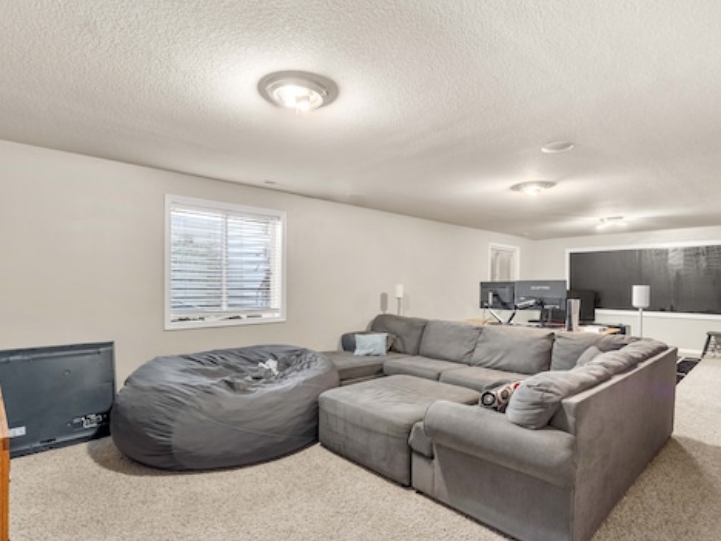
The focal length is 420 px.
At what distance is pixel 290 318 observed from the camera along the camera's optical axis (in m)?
5.01

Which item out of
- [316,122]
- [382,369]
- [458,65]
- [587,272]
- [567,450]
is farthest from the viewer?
[587,272]

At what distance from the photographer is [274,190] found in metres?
4.94

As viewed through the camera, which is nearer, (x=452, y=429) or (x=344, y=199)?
(x=452, y=429)

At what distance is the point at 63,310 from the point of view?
3640 mm

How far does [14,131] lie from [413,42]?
3.02m

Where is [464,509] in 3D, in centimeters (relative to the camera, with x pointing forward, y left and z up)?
(222, -58, -133)

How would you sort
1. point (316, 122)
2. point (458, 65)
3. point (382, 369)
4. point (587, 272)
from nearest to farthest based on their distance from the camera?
point (458, 65) < point (316, 122) < point (382, 369) < point (587, 272)

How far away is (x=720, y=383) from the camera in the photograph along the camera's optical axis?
503 centimetres

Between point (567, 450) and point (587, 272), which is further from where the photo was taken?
point (587, 272)

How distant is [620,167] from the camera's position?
12.1 feet

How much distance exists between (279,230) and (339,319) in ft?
4.59

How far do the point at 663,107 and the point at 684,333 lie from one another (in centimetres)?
667

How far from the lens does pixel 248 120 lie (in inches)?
116

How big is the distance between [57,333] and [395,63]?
3.41m

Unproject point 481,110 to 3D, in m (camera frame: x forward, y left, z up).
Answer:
(2.63, -0.77, 1.00)

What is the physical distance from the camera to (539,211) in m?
5.87

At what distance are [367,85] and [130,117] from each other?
5.46 feet

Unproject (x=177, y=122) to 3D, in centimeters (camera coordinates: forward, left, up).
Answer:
(301, 123, 100)

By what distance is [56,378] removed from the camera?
11.3 feet

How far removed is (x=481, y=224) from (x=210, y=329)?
477 centimetres

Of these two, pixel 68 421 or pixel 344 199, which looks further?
pixel 344 199

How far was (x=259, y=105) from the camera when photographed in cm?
271
